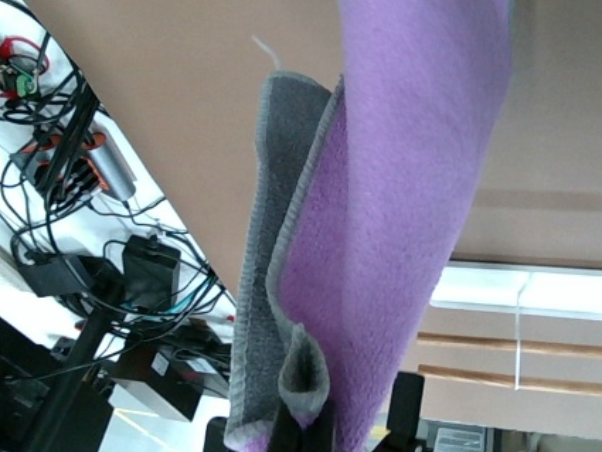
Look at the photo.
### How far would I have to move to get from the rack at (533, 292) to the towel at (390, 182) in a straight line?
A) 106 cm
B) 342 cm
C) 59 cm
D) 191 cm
C

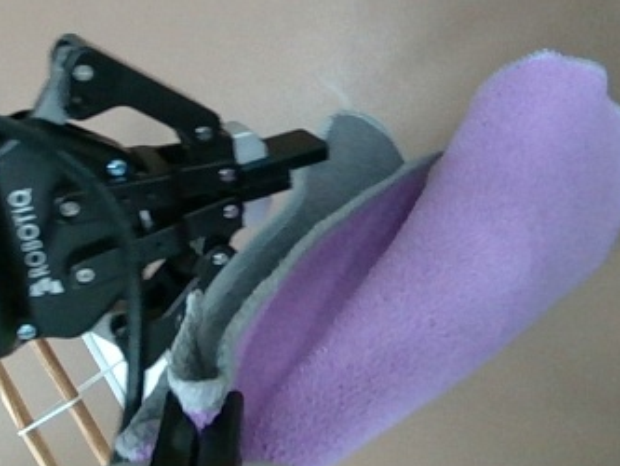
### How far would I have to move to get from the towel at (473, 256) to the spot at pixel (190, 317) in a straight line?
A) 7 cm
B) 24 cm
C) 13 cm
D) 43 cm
A

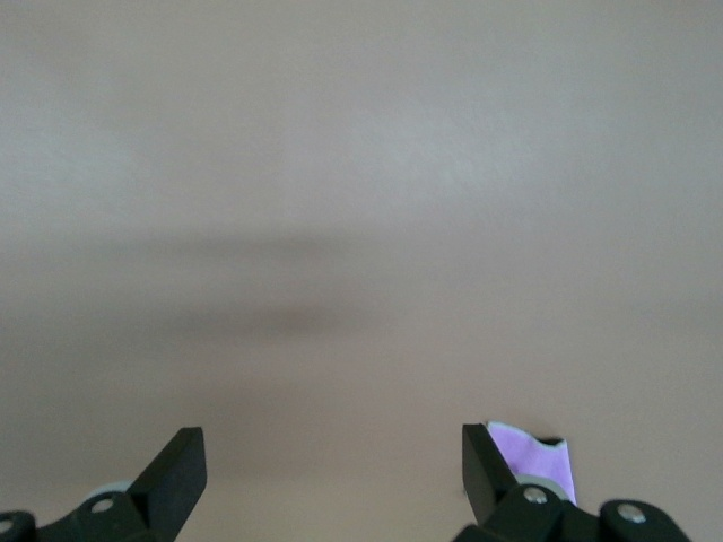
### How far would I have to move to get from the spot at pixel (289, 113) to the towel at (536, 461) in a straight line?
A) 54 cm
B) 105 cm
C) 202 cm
A

